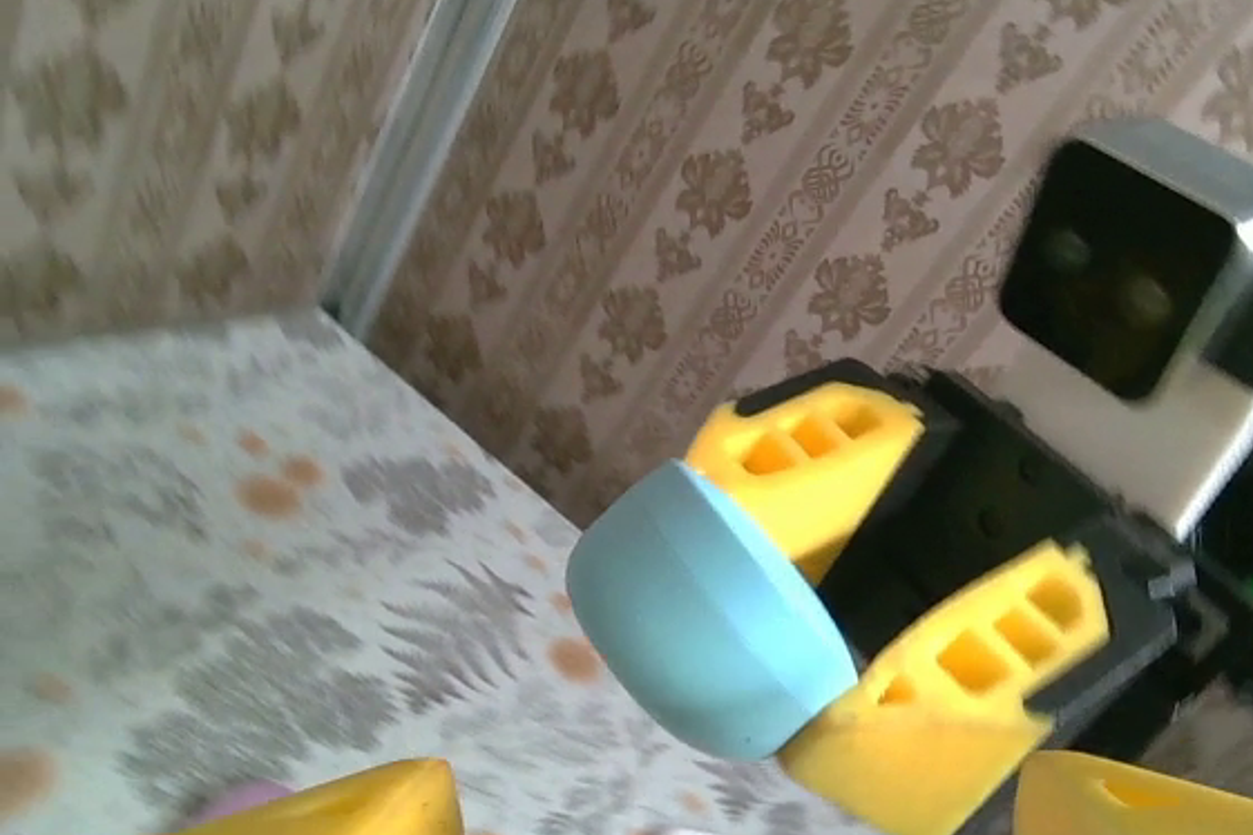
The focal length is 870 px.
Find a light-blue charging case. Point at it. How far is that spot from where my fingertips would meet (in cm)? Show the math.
Where the fingertips would meet: at (739, 795), depth: about 9.4 cm
Light-blue charging case: at (702, 619), depth: about 10.8 cm
Ahead = object depth - fingertip depth = 10.8 - 9.4 = 1.4 cm
Right of the fingertips: about -0.4 cm
Down from the fingertips: about -1.7 cm
Straight-line distance = sqrt(ahead^2 + right^2 + down^2) = sqrt(1.4^2 + (-0.4)^2 + (-1.7)^2) = 2.2 cm
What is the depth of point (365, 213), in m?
0.802
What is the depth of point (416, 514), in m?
0.661
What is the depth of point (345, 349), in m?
0.775
